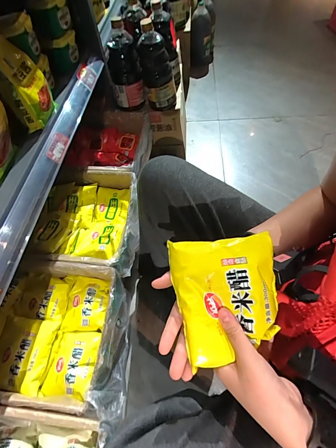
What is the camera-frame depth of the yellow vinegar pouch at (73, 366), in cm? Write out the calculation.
Opposite edges: (79, 332), (62, 396)
Actual size across the line of sight: about 13.8 cm
Apparent size = sqrt((79 - 62)^2 + (396 - 332)^2) = 66 px
Focal length: about 260 px
Depth = focal length * actual size / apparent size = 260 * 13.8 / 66 = 54.4 cm
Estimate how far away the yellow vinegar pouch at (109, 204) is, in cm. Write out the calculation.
Opposite edges: (95, 205), (128, 205)
Actual size across the line of sight: about 10.0 cm
Apparent size = 128 - 95 = 33 px
Depth = focal length * actual size / apparent size = 260 * 10.0 / 33 = 78.8 cm
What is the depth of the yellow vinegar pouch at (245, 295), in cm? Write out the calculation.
Opposite edges: (216, 240), (233, 363)
Actual size across the line of sight: about 13.5 cm
Apparent size = sqrt((233 - 216)^2 + (363 - 240)^2) = 124 px
Depth = focal length * actual size / apparent size = 260 * 13.5 / 124 = 28.3 cm
